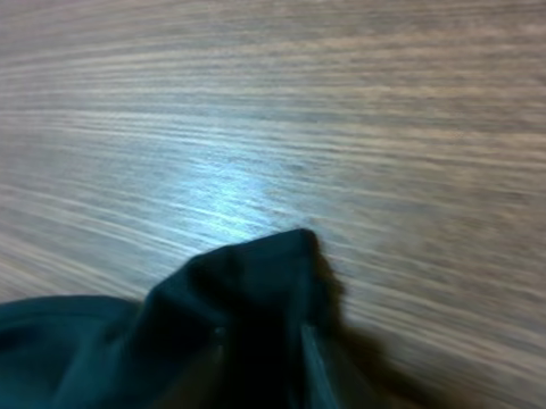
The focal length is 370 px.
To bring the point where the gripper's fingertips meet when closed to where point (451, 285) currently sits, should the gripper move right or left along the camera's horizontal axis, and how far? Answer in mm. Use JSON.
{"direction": "right", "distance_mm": 41}

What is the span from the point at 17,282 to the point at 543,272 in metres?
0.203

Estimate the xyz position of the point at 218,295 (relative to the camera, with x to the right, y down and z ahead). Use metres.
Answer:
(-0.017, 0.028, 0.114)

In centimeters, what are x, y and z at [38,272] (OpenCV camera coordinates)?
(-10.6, 3.0, 16.7)

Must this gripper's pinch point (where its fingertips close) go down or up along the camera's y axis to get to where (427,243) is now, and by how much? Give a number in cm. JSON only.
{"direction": "up", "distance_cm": 2.5}

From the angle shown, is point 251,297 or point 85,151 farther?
point 85,151

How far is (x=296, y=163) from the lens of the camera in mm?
112

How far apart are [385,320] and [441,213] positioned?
3.0cm

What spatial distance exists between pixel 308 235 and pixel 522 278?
0.052m

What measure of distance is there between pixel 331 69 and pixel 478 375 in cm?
8.9

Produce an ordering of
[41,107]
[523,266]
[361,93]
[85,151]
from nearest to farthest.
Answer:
[523,266] → [361,93] → [85,151] → [41,107]

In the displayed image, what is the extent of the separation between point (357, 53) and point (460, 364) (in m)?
0.086

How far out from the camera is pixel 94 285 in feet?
0.481

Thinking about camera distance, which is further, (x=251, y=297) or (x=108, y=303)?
(x=108, y=303)

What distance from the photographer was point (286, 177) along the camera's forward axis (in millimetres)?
113

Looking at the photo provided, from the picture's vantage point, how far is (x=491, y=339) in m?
0.081

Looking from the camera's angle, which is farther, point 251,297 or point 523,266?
point 251,297

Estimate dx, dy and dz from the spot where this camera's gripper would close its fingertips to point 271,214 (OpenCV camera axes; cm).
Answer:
(-0.1, -3.2, 1.8)

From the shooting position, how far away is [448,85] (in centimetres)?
9.4

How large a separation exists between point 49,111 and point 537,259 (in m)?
0.207

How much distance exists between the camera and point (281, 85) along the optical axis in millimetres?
119

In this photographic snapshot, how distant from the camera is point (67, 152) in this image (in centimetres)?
17.0

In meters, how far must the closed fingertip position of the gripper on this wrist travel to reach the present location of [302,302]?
0.012

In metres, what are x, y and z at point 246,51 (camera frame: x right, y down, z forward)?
(-0.009, -0.053, 0.128)

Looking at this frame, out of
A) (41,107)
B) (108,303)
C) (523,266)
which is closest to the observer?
(523,266)

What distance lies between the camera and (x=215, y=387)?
0.204 ft

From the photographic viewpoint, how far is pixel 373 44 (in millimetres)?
105
